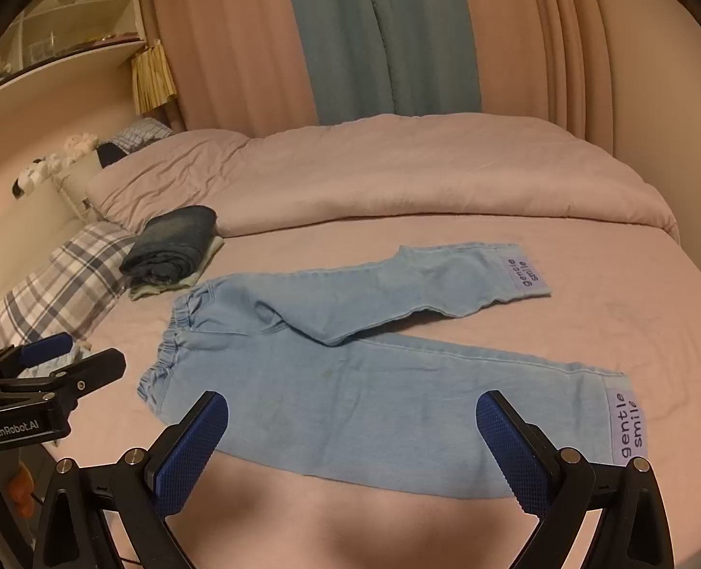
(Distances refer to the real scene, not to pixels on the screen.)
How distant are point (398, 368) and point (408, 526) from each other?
7.20 inches

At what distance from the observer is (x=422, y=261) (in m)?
0.477

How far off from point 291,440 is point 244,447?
5.7cm

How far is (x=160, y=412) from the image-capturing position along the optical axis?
1.073ft

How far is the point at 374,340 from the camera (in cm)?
37.7

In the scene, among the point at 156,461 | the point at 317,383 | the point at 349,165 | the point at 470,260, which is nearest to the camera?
the point at 156,461

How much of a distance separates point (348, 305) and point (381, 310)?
2.04 inches

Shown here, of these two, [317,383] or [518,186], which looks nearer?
[317,383]

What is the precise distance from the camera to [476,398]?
0.286 m

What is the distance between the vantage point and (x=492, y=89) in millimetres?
1006

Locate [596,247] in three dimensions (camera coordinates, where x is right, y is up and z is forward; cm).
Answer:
(47.6, 8.1, 43.1)

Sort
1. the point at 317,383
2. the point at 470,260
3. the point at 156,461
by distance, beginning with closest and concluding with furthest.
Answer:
the point at 156,461, the point at 317,383, the point at 470,260

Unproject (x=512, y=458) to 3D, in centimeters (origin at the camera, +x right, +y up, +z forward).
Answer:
(5.2, -5.5, 7.2)

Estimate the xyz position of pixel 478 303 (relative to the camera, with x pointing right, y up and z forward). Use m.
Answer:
(0.179, -0.025, 0.389)

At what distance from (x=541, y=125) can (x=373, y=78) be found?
2.395ft

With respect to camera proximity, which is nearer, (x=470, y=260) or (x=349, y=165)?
(x=470, y=260)

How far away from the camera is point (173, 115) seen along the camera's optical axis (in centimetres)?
129.1

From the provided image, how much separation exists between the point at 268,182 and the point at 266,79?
81.4cm

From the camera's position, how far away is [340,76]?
1.092 meters

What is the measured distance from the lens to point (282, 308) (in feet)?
1.410

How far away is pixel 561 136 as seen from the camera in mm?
790

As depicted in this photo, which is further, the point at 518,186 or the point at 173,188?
the point at 173,188

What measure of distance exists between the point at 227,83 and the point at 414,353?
1.557m
